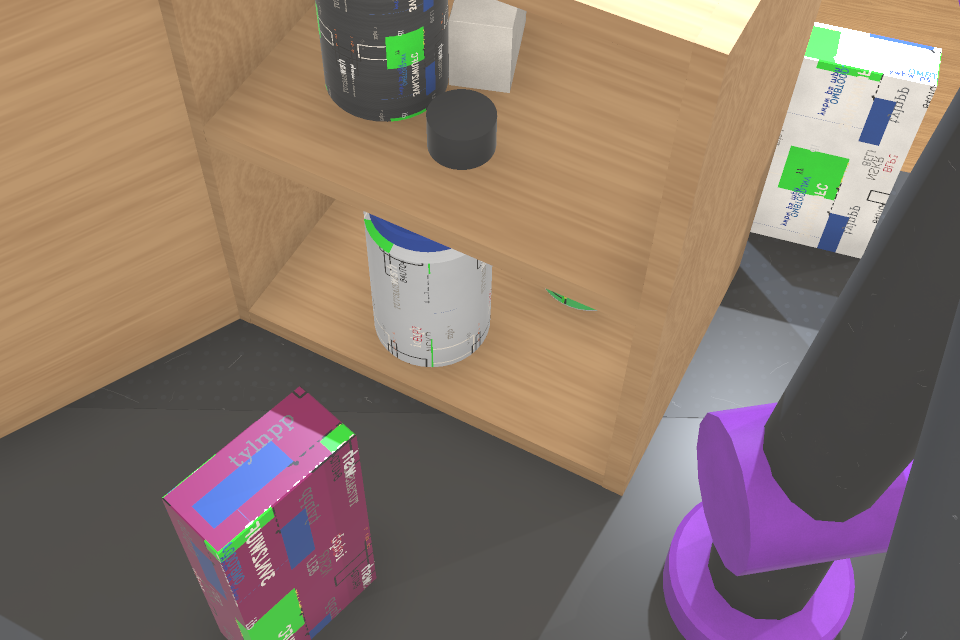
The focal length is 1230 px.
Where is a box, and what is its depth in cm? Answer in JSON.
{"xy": [278, 524], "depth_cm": 61.9}
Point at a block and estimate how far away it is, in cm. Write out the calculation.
Pixel: (484, 44)
Endpoints: (449, 39), (519, 48)
Apparent size = √((519 − 449)² + (48 − 39)²) = 71 px
Physical size ≈ 4.2 cm
Distance = focal length × physical size ÷ apparent size = 1230 × 4.2 ÷ 71 = 72.8 cm
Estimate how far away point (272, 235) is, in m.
0.862
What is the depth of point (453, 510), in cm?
80.6
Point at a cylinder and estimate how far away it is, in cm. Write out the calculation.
Pixel: (461, 129)
Endpoints: (461, 89), (461, 169)
Apparent size = 169 − 89 = 80 px
Physical size ≈ 4.7 cm
Distance = focal length × physical size ÷ apparent size = 1230 × 4.7 ÷ 80 = 72.3 cm
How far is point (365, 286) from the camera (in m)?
0.889
